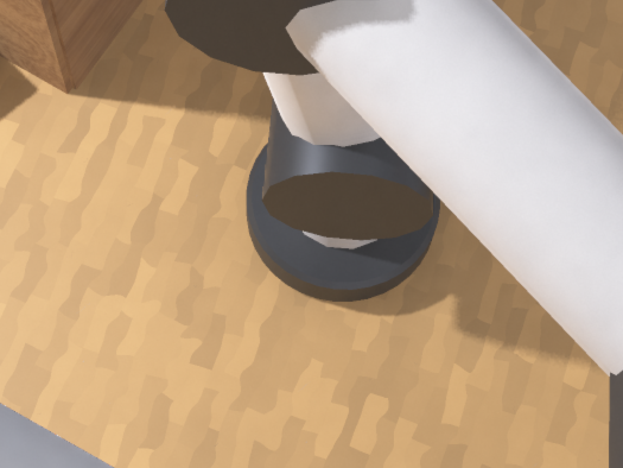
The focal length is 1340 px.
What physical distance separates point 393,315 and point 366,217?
0.142 m

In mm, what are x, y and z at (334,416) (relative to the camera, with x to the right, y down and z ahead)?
(16, 129, 949)

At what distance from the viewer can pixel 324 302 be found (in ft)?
3.215

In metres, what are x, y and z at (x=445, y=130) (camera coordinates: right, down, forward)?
(0.061, -0.048, 0.616)

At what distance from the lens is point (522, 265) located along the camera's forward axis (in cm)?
62.7

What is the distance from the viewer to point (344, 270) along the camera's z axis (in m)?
0.952

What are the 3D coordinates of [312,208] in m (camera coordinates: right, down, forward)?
(0.001, -0.016, 0.850)

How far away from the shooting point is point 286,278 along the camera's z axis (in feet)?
3.174

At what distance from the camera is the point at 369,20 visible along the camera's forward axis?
2.023 feet

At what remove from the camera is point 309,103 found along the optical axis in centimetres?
75.7

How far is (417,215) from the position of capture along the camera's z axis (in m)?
0.846

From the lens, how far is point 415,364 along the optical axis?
96.5cm

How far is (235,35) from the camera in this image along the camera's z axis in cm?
65.7
